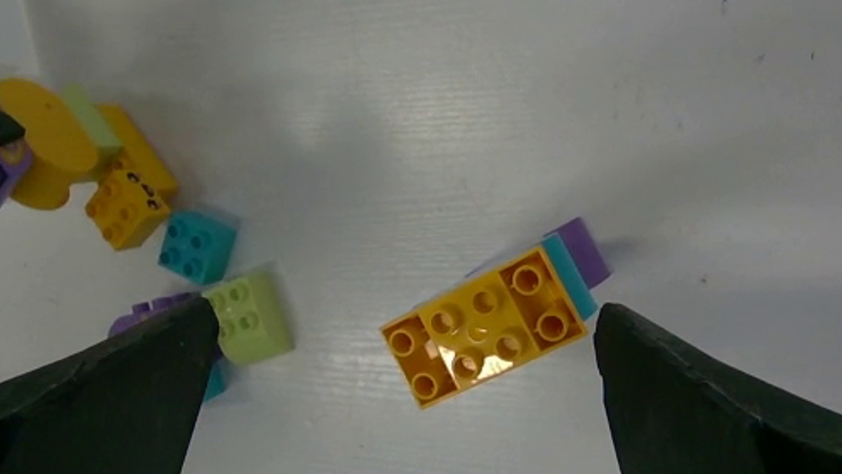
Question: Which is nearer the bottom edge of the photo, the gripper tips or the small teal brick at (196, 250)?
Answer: The gripper tips

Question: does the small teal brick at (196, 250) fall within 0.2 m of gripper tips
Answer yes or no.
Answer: No

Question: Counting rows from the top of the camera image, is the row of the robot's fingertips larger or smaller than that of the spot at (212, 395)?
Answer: Smaller

